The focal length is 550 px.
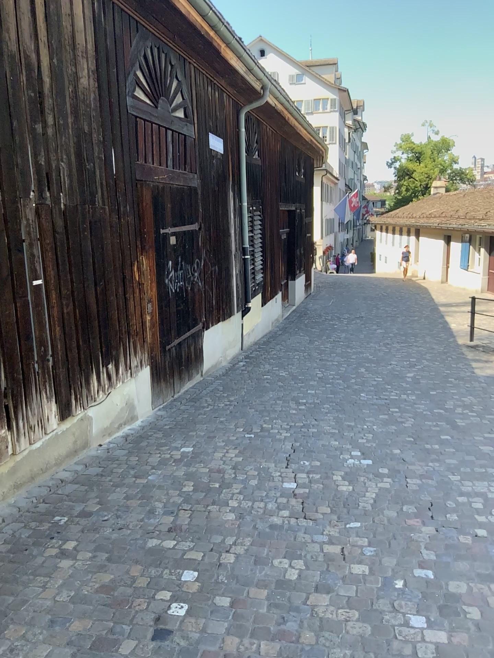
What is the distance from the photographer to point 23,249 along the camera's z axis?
384cm

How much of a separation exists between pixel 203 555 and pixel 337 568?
74 centimetres

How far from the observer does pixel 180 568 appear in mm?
2926

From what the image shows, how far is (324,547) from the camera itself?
10.2 ft

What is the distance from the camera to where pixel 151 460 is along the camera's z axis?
4598mm

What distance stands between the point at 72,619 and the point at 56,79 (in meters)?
3.77

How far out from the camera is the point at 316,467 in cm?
438

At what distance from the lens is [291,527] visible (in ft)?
11.1

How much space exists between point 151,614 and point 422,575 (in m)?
1.36

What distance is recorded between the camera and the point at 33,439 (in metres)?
4.01

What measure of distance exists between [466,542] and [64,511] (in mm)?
2506

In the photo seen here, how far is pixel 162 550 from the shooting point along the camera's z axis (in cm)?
311

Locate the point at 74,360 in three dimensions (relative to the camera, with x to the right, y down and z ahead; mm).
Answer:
(-1435, 272, 4547)

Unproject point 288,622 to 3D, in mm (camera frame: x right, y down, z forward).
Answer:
(180, 1326, 2467)

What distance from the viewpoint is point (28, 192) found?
12.6ft

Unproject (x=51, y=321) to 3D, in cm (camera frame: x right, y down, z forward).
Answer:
(-150, -4, 420)
